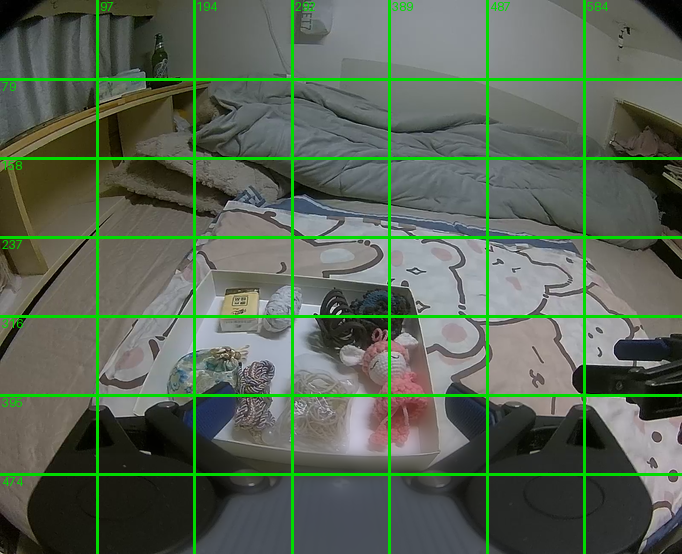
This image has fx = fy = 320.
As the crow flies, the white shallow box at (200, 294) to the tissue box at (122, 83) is 87.8 cm.
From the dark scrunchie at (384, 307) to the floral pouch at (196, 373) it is 25.6 cm.
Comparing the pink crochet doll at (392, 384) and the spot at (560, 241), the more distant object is the spot at (560, 241).
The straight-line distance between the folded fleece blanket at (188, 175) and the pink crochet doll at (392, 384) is 67.6 cm.
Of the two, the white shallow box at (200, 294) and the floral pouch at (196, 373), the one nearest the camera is the floral pouch.
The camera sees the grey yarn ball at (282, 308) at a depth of 42.7 cm.
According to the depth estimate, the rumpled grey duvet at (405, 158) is 85.0 cm from the camera.
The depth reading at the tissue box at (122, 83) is 63.5 cm.
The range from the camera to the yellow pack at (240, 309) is 43.6 cm.
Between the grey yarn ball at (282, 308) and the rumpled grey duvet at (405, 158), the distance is 67.1 cm.
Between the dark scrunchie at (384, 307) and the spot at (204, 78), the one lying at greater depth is the spot at (204, 78).
